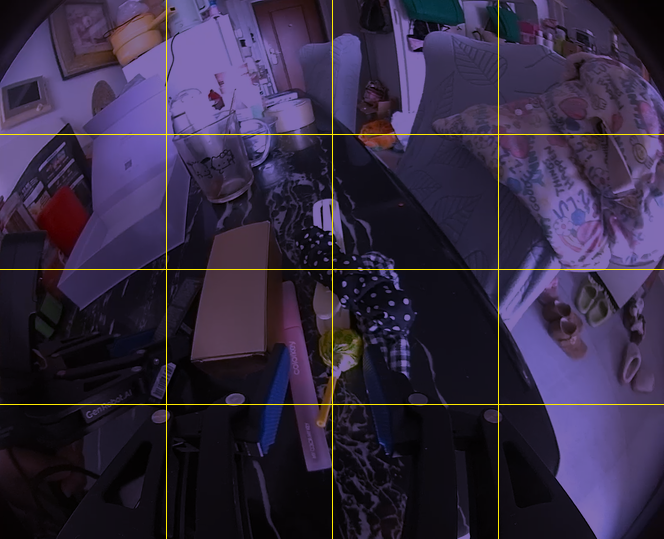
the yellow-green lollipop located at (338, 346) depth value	13.8 cm
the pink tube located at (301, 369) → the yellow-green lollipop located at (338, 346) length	3.0 cm
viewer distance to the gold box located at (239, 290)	14.1 cm
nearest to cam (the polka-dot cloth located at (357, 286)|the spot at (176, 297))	the polka-dot cloth located at (357, 286)
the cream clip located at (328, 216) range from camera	19.3 cm
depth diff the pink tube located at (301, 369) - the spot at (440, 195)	-24.3 cm
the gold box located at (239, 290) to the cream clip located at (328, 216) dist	9.3 cm
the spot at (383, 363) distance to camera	9.8 cm
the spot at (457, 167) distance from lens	34.6 cm
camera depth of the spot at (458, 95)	30.6 cm
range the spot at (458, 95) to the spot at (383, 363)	45.9 cm
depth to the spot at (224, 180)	28.3 cm
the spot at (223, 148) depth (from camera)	25.1 cm
